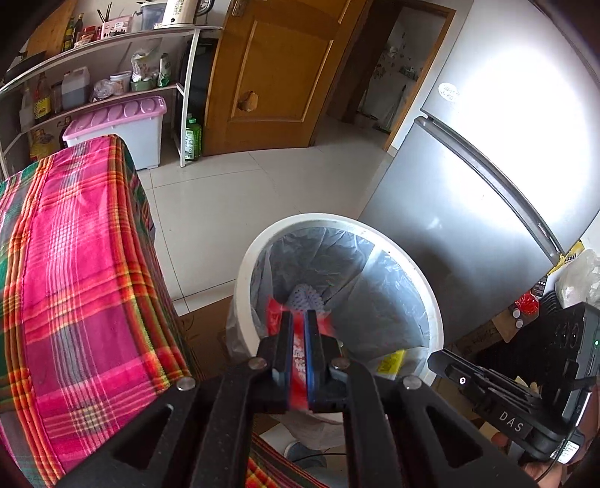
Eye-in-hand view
[request] Measured from the camera, is the wooden door located at (274, 75) farther than the grey fridge located at (469, 225)?
[reply] Yes.
[request] What's the length of the vector from the yellow wrapper located at (392, 362) to the point at (319, 109)? (in cm) Roughly is fine. Tell me briefly.
[reply] Just about 154 cm.
[request] Work out how far the grey fridge located at (469, 225) is from the point at (321, 355). (in cm) Roughly is fine. Tell me briefly.
[reply] The distance is about 51 cm.
[request] Has the point at (351, 91) got more than 400 cm of space between it and the camera?
[reply] No.
[request] What is the depth value of the white lined bin located at (338, 220)? (in cm) Roughly is fine. Tell me briefly.
[reply] Around 29 cm.
